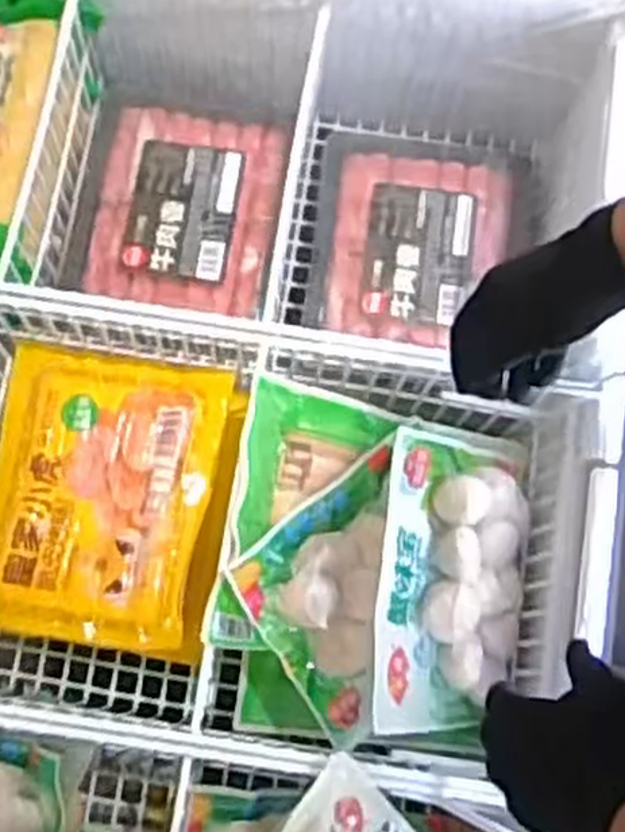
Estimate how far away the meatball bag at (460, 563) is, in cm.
69.8
